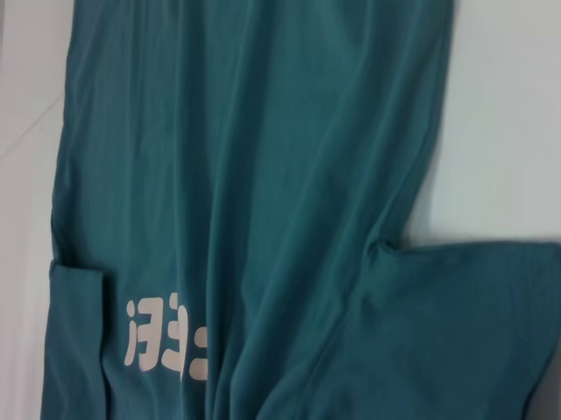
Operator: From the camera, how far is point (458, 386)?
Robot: 21.5 cm
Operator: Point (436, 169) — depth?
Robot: 23.6 cm
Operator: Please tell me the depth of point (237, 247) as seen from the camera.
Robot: 32.8 cm
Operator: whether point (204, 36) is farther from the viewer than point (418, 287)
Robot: yes
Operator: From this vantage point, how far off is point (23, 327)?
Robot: 66.6 cm
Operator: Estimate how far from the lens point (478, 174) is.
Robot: 22.1 cm
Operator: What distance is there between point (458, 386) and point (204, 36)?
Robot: 30.5 cm
